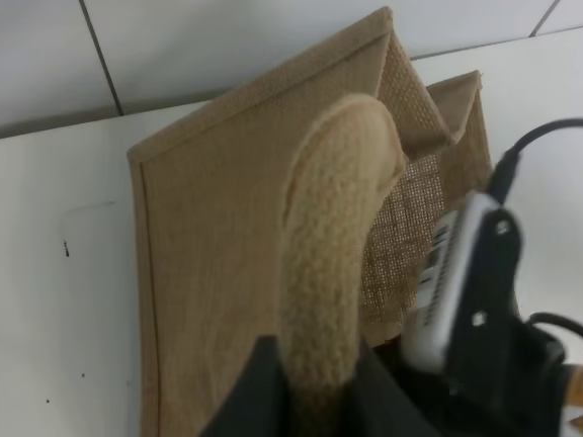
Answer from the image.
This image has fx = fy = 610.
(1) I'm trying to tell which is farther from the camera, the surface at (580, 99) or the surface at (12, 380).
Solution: The surface at (580, 99)
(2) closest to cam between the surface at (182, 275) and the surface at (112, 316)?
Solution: The surface at (182, 275)
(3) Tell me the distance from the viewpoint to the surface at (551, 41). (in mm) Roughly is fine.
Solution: 616 millimetres
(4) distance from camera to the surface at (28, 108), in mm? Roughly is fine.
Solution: 524 millimetres
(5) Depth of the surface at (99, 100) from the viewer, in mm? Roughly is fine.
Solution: 538 millimetres
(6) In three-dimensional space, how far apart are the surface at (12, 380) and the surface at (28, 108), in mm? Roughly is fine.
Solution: 224 millimetres
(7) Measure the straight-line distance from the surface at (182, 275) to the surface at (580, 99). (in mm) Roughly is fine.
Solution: 423 millimetres
